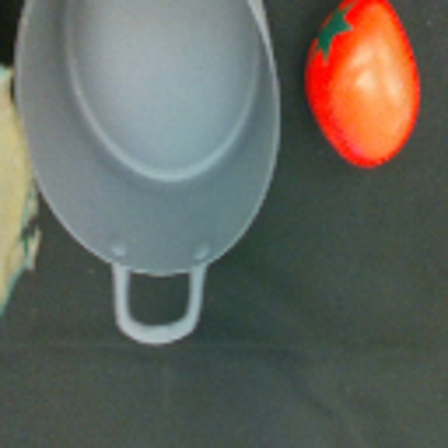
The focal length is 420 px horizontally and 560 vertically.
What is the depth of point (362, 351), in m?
0.338
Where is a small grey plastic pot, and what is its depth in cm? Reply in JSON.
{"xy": [152, 127], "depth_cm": 26.1}
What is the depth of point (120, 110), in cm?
25.6
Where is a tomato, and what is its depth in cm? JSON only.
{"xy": [362, 78], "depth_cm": 20.5}
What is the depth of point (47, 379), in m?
0.340
